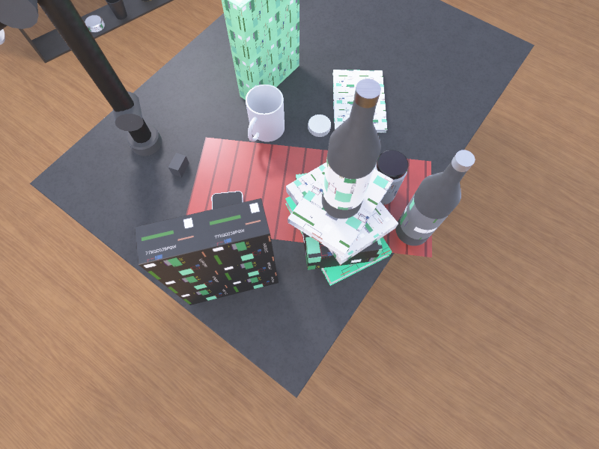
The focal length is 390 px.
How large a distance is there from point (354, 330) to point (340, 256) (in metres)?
0.771

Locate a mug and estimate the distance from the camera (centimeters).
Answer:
(265, 104), 97.3 centimeters

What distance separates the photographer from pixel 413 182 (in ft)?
3.071

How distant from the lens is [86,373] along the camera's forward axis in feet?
4.434

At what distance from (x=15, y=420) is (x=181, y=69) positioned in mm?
1252

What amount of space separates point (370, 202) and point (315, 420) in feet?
2.923

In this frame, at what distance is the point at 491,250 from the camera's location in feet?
5.032

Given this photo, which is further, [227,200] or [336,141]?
[227,200]

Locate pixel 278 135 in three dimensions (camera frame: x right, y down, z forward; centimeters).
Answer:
(-5.3, -22.1, 96.9)

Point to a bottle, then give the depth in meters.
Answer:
(433, 201), 0.695 meters

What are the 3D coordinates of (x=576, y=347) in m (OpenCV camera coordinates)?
(0.985, 0.437, 1.395)

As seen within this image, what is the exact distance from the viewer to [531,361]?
4.514 feet

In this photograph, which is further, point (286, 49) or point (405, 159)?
point (286, 49)

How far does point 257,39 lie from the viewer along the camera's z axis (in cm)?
85.2

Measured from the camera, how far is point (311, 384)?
134.3cm

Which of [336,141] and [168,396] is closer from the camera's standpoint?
[336,141]

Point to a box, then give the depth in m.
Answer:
[210, 252], 0.578 m

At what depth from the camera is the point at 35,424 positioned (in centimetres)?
129.0

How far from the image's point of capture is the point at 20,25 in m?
0.582

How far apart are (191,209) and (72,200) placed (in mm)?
279
